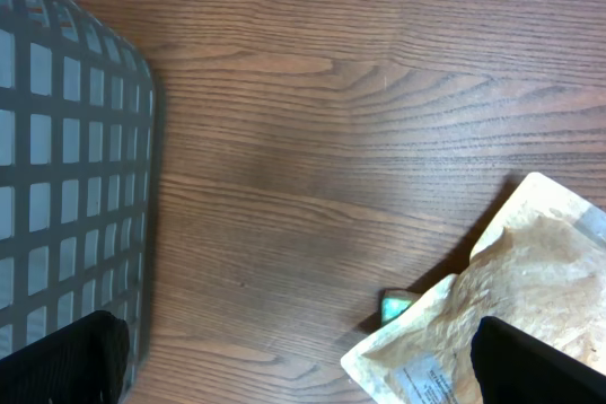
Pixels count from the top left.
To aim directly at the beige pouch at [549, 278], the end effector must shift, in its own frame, down.
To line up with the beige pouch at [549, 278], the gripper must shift right.
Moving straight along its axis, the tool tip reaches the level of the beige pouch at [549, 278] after 12.2 centimeters.
